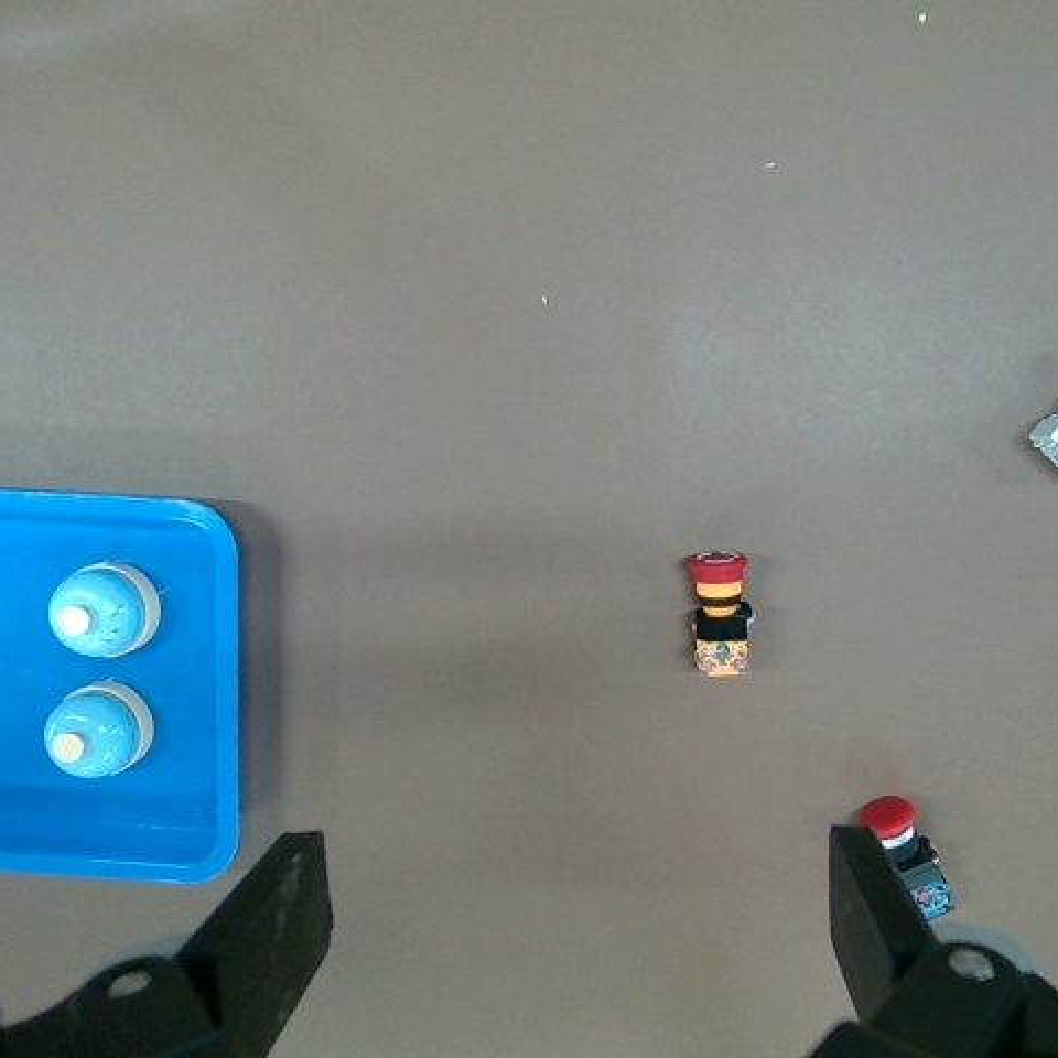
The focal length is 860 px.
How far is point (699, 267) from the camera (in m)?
0.55
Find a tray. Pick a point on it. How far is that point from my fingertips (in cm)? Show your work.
Where the fingertips would meet: at (579, 843), depth ≈ 16.4 cm
Tray: at (5, 810), depth ≈ 60.6 cm
Forward = object depth - fingertip depth = 60.6 - 16.4 = 44.2 cm
Right of the fingertips ≈ -44.1 cm
Down from the fingertips ≈ 13.9 cm
Distance = √(forward² + right² + down²) = √(44.2² + (-44.1)² + 13.9²) = 64.0 cm
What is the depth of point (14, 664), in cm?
59.5
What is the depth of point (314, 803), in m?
0.60
